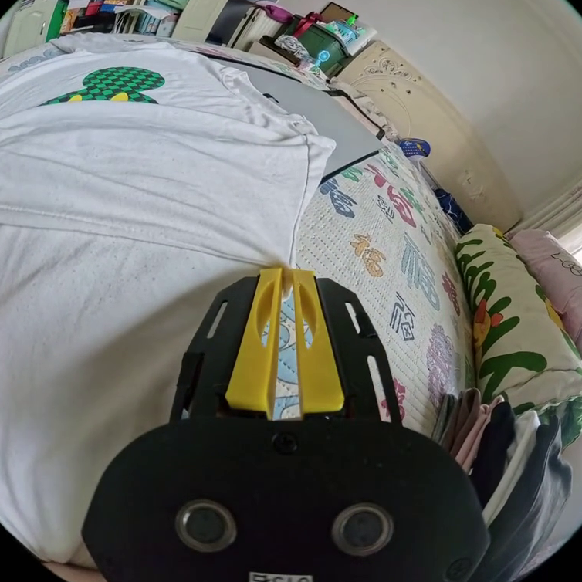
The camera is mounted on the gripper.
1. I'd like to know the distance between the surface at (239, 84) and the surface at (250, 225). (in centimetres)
47.0 centimetres
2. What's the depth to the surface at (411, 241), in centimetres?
55.9 centimetres
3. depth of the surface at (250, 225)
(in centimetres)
22.0 centimetres
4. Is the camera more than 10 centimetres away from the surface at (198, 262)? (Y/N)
Y
